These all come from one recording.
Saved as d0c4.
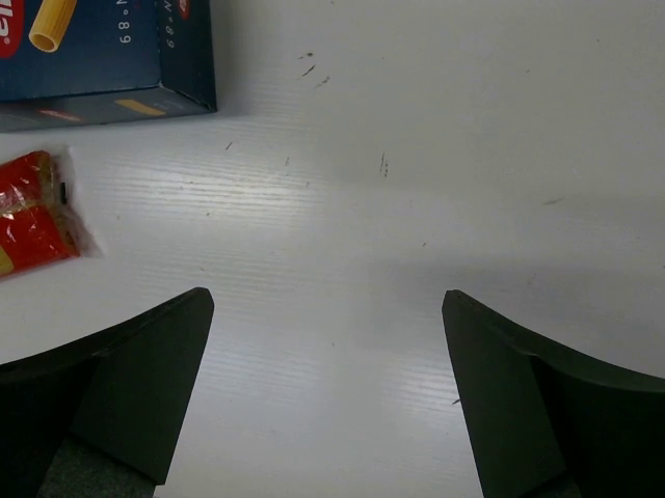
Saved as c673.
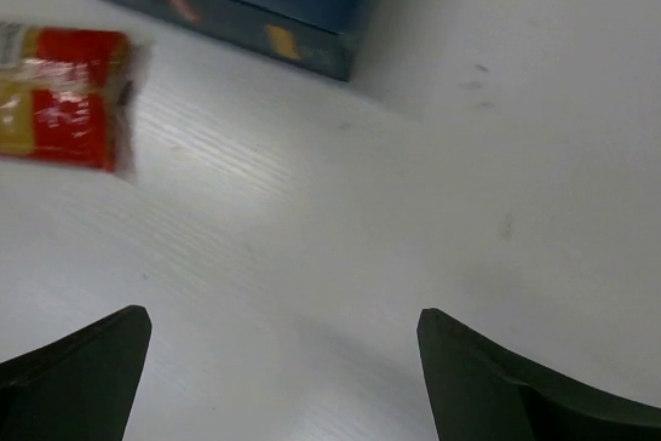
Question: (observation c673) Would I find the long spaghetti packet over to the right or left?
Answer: Left.

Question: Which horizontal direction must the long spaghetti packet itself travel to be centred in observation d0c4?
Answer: Right.

